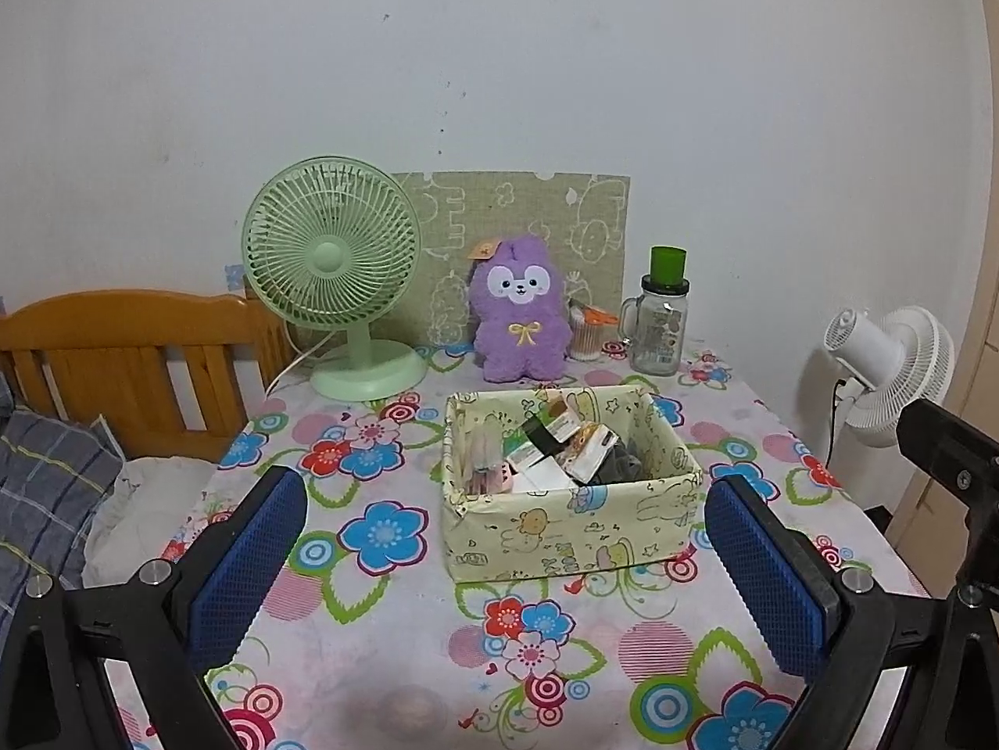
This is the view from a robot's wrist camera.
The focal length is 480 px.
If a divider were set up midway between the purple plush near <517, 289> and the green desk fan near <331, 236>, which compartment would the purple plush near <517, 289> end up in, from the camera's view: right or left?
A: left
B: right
B: right
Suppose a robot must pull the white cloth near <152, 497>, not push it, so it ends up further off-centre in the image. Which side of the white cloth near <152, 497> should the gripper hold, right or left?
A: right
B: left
B: left
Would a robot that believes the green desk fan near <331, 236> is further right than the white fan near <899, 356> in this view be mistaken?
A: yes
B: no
A: yes
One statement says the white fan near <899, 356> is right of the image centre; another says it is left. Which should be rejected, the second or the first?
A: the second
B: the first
A: the second
